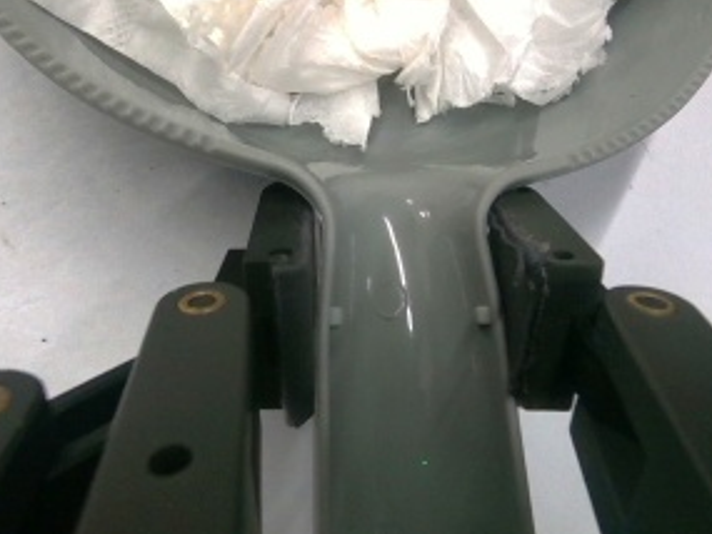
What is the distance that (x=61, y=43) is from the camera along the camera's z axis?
96 mm

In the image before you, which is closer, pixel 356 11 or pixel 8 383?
pixel 8 383

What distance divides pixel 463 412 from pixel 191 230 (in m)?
0.070

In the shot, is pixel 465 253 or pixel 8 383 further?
pixel 465 253

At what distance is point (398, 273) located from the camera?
0.093 metres

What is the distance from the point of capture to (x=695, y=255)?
0.452ft

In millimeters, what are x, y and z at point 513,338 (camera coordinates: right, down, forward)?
(25, 11, 85)

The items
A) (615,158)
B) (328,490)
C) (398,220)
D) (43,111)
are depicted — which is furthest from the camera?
(615,158)

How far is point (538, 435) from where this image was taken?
0.120 meters

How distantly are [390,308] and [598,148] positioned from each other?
5.1 cm

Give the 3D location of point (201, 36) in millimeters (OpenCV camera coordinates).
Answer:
(-31, -46, 109)

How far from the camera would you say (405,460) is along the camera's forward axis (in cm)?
7.9

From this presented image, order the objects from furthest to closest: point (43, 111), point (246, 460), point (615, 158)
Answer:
point (615, 158) → point (43, 111) → point (246, 460)

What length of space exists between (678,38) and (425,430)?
0.101 meters

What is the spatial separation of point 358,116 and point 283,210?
3.4cm

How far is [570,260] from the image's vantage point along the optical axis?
77 mm

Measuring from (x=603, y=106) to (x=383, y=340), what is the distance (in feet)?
0.236

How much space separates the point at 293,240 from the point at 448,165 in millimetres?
44

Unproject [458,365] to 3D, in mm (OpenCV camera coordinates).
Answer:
(16, 16, 85)

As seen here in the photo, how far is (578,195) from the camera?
13.6 centimetres

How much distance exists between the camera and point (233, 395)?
60mm

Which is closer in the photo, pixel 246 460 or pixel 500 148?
pixel 246 460

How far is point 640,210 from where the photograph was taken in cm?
13.8
